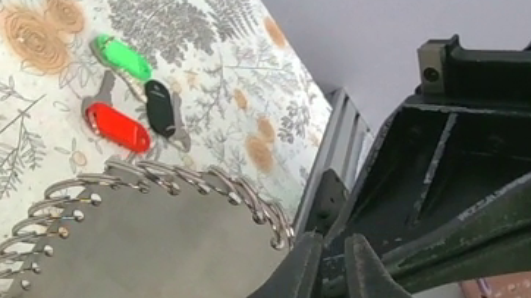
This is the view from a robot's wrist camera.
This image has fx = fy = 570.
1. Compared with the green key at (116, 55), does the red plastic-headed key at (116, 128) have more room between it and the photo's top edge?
yes
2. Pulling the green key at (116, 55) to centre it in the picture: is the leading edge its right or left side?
right
